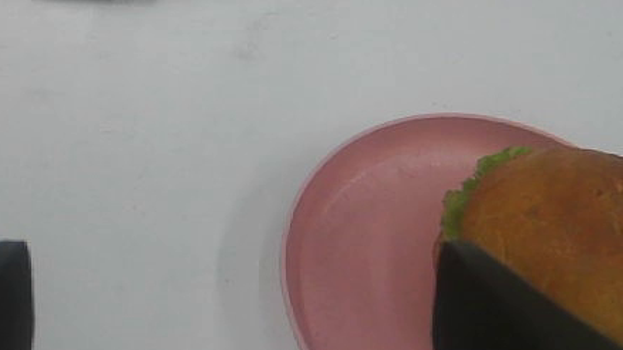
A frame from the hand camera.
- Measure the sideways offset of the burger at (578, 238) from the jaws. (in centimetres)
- 13.9 centimetres to the right.
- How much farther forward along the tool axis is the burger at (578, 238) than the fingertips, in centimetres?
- 14.3 centimetres.
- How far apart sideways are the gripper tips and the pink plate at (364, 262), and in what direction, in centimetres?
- 7.3 centimetres to the right.
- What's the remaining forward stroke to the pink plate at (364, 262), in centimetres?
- 22.1 centimetres.
